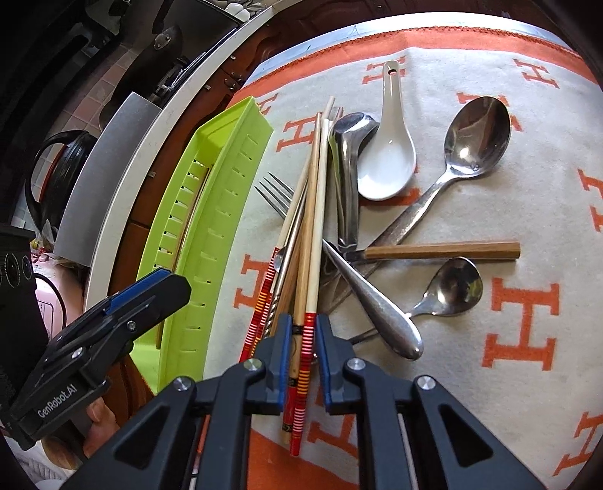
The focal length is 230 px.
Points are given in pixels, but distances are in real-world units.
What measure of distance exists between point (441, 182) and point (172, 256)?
0.279 meters

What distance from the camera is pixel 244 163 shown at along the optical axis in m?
0.200

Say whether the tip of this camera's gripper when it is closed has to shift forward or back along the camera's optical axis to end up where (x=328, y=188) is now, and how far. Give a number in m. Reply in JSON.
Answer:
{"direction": "forward", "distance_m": 0.022}

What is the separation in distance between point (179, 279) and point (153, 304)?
2.0cm

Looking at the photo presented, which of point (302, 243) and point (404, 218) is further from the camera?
point (302, 243)

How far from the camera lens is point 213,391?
0.066 meters

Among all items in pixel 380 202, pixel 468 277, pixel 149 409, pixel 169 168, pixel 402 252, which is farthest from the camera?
pixel 169 168

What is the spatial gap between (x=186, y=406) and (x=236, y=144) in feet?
0.666

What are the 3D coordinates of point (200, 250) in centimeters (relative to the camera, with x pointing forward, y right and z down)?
(17.2, -8.2, -0.7)

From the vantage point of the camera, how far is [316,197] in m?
0.141

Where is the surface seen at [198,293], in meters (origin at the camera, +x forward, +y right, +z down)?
(0.173, -0.084, 0.027)

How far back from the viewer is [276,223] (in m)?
0.177

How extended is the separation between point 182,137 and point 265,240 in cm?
36.2

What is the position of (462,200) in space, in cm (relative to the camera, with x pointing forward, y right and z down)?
(10.4, 9.0, -3.4)

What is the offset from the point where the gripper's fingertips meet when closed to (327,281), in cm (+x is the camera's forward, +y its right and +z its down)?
(0.7, 1.4, -2.4)

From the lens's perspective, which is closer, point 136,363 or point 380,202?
point 380,202

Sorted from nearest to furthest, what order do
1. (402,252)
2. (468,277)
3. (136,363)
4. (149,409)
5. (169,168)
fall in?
(149,409) → (468,277) → (402,252) → (136,363) → (169,168)

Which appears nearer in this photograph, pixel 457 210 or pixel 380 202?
pixel 457 210

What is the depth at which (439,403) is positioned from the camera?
52 mm

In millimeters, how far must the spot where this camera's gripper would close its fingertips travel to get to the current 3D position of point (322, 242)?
48

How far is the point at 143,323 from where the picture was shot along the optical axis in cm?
9.1

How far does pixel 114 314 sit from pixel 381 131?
194 millimetres

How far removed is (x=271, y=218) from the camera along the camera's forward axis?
7.15 inches

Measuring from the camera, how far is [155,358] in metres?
0.203

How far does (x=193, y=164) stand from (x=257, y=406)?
0.952ft

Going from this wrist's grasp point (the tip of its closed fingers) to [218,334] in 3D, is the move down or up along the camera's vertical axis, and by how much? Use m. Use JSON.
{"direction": "down", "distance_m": 0.027}

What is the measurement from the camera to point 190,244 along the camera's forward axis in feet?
0.530
